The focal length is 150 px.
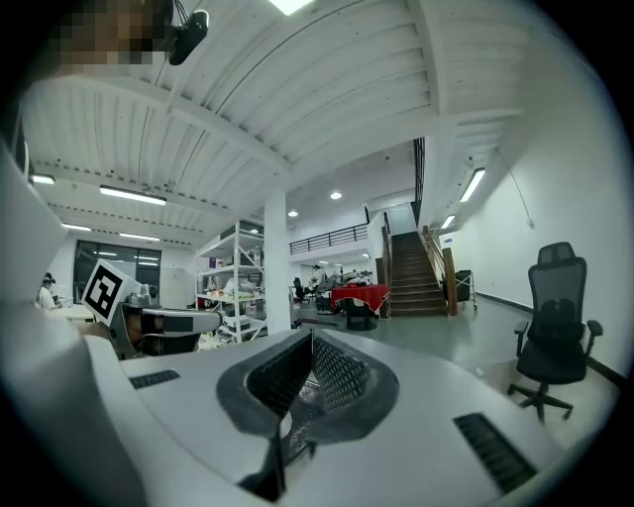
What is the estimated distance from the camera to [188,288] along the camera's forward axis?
185.66 inches

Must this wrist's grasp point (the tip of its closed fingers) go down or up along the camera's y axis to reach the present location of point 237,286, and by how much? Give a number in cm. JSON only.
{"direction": "down", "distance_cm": 30.4}

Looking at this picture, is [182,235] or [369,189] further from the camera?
[369,189]

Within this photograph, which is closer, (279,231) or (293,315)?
(279,231)

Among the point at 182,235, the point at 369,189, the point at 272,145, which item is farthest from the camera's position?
the point at 369,189

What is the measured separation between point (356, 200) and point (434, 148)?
232.56 inches

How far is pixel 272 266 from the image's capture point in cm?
200.0

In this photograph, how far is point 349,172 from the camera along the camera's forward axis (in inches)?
242.02

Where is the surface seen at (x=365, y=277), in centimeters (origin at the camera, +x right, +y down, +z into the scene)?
(101.9, 40.9, 288.1)

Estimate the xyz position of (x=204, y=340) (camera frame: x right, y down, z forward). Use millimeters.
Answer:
(-2101, 1593, 2272)

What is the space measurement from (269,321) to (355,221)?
722.2 cm

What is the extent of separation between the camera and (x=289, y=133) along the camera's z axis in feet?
4.77

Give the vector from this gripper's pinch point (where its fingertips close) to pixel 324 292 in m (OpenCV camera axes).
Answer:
(0.287, 0.902, 3.854)

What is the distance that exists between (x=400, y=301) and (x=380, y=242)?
190.3 cm

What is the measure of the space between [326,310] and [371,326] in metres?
1.60

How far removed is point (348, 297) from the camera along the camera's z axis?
2.33 meters

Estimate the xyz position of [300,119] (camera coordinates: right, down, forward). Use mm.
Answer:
(-145, -1506, 1281)

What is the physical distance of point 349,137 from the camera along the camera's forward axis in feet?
4.95

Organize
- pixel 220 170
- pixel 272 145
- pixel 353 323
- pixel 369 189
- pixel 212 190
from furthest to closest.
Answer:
pixel 369 189 > pixel 353 323 > pixel 212 190 > pixel 220 170 > pixel 272 145

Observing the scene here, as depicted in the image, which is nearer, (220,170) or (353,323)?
(220,170)

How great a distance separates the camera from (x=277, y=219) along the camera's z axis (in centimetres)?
216.6

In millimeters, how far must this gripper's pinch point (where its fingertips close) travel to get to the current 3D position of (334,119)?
1994

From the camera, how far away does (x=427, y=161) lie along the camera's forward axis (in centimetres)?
194.5

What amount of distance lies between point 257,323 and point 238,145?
92.94 inches

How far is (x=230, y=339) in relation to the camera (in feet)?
7.33

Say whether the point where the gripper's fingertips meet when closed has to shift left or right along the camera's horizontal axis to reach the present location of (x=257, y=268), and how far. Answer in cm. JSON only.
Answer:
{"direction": "left", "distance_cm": 78.8}

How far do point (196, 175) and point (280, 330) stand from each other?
2.68 meters
